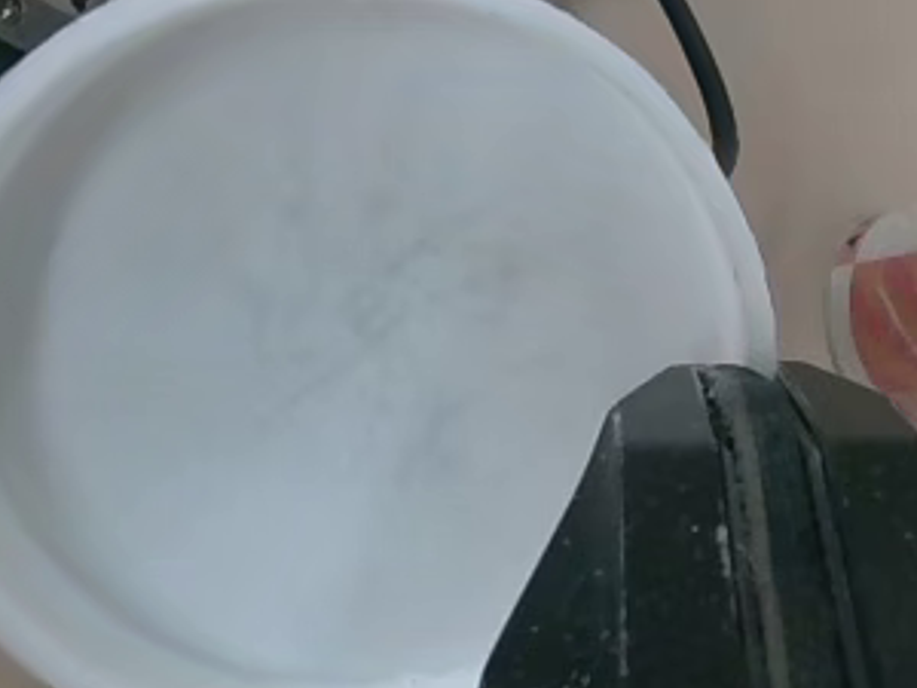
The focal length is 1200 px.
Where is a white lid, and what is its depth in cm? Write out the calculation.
Location: (291, 273)
Opposite edges: (27, 666), (556, 13)
Size in pixels = sqrt((556 - 27)^2 + (666 - 13)^2) = 840 px
True size ≈ 6.6 cm
Distance = focal length * true size / size in pixels = 1200 * 6.6 / 840 = 9.4 cm
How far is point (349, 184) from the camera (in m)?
0.102
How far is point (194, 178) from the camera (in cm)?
9.6
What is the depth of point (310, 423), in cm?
10.5
